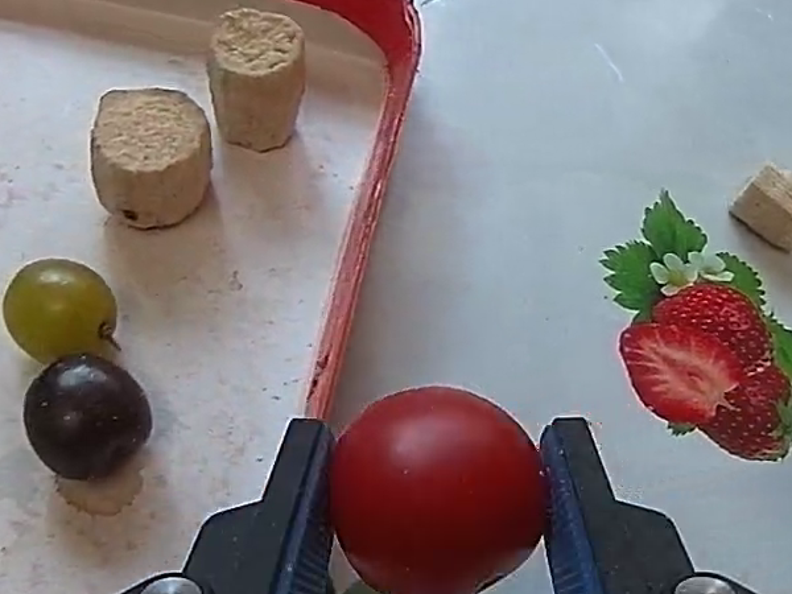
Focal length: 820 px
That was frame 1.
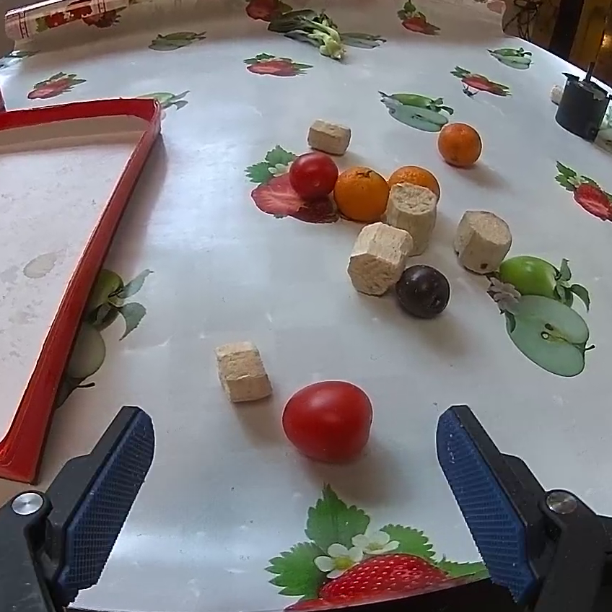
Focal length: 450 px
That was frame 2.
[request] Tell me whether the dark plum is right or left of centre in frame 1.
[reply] Left
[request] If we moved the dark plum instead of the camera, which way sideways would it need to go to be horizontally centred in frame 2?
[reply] Left
